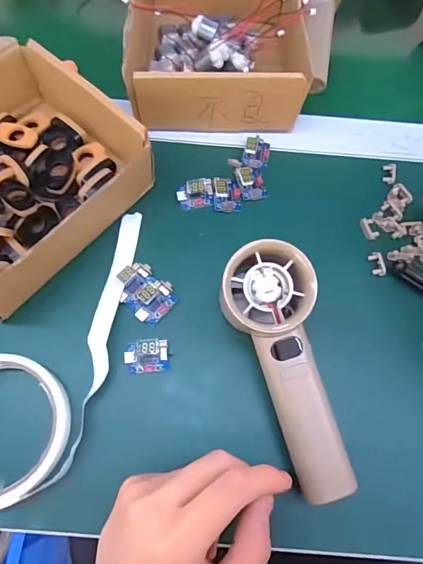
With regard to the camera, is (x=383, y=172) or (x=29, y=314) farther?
(x=383, y=172)

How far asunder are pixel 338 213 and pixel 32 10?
3.884 ft

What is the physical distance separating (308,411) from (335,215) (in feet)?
0.545

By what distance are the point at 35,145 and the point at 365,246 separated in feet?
0.914

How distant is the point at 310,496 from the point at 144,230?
220 mm

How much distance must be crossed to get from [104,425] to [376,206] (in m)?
0.271

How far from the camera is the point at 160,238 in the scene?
31.9cm

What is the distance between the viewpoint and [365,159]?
0.351m

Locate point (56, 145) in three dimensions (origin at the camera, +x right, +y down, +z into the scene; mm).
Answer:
(-130, -115, 336)

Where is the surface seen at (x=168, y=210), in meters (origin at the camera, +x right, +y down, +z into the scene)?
(-0.035, -0.058, 0.326)

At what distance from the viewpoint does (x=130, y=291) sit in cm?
29.7

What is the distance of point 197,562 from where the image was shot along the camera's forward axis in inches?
7.44

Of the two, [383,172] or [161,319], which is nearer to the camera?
[161,319]

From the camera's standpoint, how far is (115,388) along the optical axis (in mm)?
276

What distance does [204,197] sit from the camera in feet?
1.074

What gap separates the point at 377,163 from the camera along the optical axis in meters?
0.348

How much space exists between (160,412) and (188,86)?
24.8cm

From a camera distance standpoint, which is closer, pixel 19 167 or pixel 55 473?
pixel 55 473

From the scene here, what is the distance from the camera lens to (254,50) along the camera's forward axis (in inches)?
15.53

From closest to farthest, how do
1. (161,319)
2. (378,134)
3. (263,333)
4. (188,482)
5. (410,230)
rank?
(188,482) < (263,333) < (161,319) < (410,230) < (378,134)

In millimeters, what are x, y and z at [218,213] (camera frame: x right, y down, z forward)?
(6, -57, 327)

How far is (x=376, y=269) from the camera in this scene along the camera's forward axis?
1.031 feet

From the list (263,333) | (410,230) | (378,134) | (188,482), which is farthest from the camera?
(378,134)
